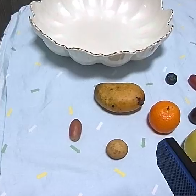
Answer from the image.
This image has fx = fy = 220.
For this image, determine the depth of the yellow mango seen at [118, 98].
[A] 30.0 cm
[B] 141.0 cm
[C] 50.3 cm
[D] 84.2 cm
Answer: A
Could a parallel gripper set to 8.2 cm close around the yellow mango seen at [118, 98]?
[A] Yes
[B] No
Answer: A
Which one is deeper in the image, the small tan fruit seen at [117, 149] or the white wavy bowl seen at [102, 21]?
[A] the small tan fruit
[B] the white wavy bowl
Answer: B
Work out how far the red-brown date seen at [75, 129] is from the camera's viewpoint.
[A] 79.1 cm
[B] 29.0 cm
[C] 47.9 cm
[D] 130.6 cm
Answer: B
